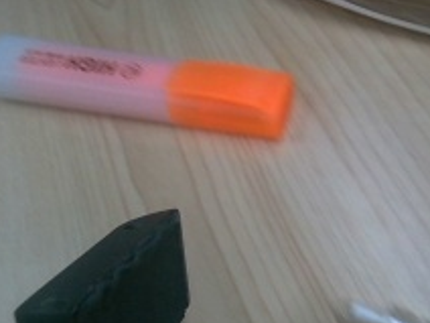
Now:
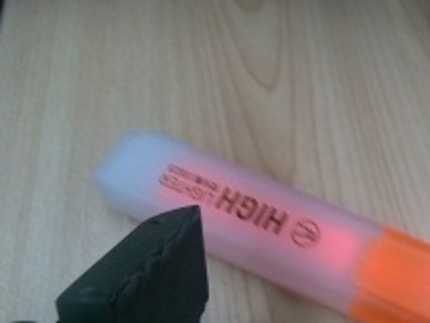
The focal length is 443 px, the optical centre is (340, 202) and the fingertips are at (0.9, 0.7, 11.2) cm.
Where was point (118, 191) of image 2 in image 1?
out of view
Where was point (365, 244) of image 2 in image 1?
[174, 68]
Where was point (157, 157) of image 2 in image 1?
[15, 46]
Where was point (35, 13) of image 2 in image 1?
out of view
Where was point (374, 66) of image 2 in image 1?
out of view
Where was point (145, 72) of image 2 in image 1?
[4, 11]
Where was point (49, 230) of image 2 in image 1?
out of view
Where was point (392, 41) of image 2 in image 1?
out of view
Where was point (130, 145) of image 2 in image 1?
out of view
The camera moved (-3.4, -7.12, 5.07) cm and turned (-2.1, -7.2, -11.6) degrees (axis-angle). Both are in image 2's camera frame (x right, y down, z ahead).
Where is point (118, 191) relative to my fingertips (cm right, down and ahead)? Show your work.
In image 1: out of view, so can't triangulate
Depth ≈ 11.9 cm
Right of the camera = (x - centre x) × depth / focal length = (118 - 340) × 11.9 / 443 = -6.0 cm
Down from the camera = (y - centre y) × depth / focal length = (191 - 202) × 11.9 / 443 = -0.3 cm
Offset = (right, down, depth) - fingertips = (-6.0, -0.3, 11.9) - (0.9, 0.7, 11.2) = (-6.9, -1.0, 0.7) cm
If I closed now, would that point be between the fingertips? no
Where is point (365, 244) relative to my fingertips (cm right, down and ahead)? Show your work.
In image 1: (174, 68)
Lens distortion: small
Without the rotation = (174, 68) rotated by (2.1, 7.2, 11.6) degrees = (264, 30)
Disparity in y = 30 - 244 = -214 px
Pixels from centre = 30 - 202 = -172 px
Depth = (focal length × move down - pixels from centre × move ahead) / disparity = (443 × (-7.12) - (-172) × 5.07) / (-214) = (-3154.16 - (-872.04)) / (-214) = -2282.12 / (-214) = 10.7 cm
Right of the camera = (x - centre x) × depth / focal length = (365 - 340) × 10.7 / 443 = 0.6 cm
Down from the camera = (y - centre y) × depth / focal length = (244 - 202) × 10.7 / 443 = 1.0 cm
Offset = (right, down, depth) - fingertips = (0.6, 1.0, 10.7) - (0.9, 0.7, 11.2) = (-0.3, 0.3, -0.5) cm
If I closed now, would that point be between the fingertips? yes
